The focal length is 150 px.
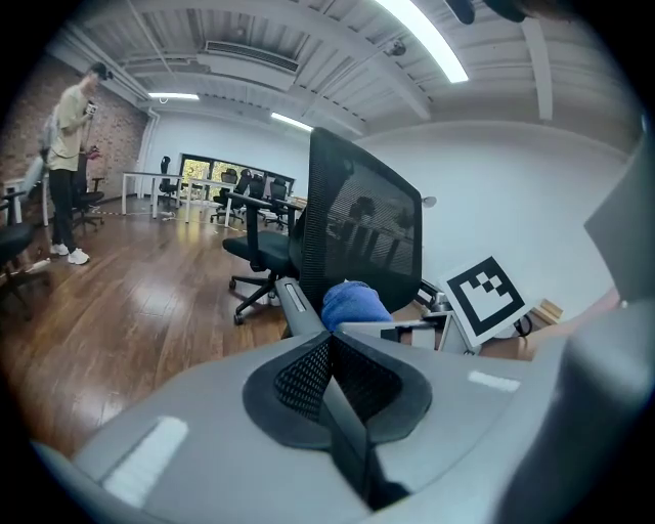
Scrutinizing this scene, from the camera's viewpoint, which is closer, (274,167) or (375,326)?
(375,326)

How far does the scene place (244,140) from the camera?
11.029 ft

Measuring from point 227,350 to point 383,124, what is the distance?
4096 millimetres

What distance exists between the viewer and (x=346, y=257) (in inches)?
13.08

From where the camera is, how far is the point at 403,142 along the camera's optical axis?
2243mm

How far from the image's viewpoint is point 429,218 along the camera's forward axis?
6.291 ft

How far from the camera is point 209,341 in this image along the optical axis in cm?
65.3

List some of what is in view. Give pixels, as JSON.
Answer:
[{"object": "person", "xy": [69, 154]}]

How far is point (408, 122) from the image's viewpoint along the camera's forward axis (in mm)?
2009

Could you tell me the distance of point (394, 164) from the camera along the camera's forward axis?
2.442 metres

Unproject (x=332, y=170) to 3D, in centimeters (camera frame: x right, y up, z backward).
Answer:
(1.0, 18.6, -30.4)

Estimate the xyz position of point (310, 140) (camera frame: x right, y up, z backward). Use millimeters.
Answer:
(-36, 252, -286)

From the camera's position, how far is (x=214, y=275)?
117.7cm

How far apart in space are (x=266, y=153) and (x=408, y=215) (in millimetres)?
4802

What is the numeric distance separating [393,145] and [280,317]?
3332 millimetres

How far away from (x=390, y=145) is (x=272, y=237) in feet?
9.702

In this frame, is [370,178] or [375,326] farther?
[370,178]

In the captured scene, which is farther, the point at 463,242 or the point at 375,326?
the point at 463,242
